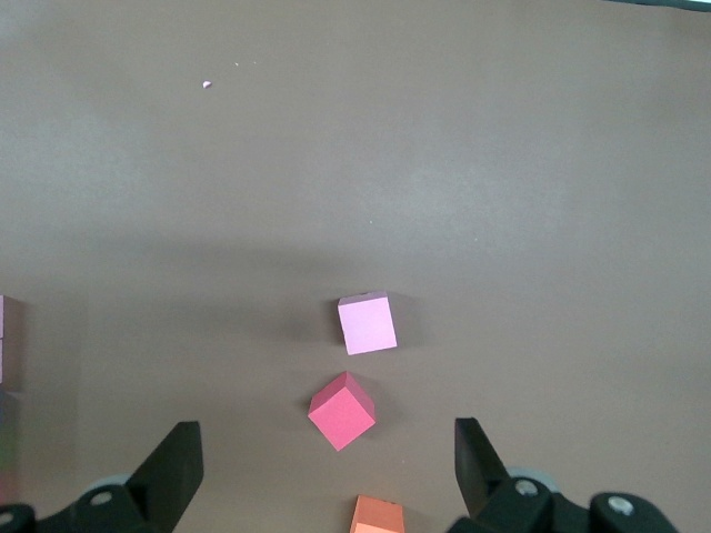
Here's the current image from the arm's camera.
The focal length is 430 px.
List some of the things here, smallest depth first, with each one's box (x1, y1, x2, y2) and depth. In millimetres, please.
1. pink cube: [338, 292, 398, 355]; 506 mm
2. pink cube: [309, 372, 375, 451]; 515 mm

